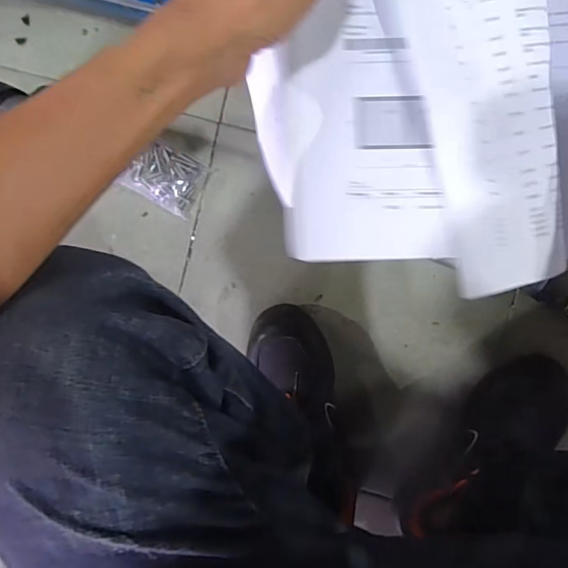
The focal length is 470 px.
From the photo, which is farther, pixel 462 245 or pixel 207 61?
pixel 462 245

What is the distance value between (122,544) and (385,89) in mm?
283

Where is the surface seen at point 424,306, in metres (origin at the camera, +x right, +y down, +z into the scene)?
(0.177, 0.025, 0.565)

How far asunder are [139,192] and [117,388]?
0.428m

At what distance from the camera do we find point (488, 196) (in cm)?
28.2

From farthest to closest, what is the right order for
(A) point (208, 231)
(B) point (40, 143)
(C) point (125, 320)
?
1. (A) point (208, 231)
2. (C) point (125, 320)
3. (B) point (40, 143)

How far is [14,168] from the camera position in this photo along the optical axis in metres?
0.198

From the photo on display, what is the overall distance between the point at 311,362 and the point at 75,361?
1.147 feet

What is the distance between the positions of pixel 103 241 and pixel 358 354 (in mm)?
349

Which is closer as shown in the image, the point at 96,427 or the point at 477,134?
the point at 96,427

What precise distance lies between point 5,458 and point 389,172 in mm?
238

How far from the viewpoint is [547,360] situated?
0.522 m

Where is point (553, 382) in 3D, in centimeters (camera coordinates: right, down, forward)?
(31.4, 11.2, 51.8)

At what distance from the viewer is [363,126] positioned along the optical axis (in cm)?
28.7

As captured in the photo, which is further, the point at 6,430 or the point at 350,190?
the point at 350,190

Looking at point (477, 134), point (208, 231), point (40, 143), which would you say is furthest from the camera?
point (208, 231)

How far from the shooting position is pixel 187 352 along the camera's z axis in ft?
0.806

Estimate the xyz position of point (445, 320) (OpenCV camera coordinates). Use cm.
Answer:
(20.1, 4.3, 56.1)

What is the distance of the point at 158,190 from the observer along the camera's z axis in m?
0.584

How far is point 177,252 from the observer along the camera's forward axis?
609 millimetres

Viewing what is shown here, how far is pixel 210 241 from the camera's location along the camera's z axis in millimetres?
606

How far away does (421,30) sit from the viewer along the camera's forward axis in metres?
0.267

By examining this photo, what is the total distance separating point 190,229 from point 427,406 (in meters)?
0.364
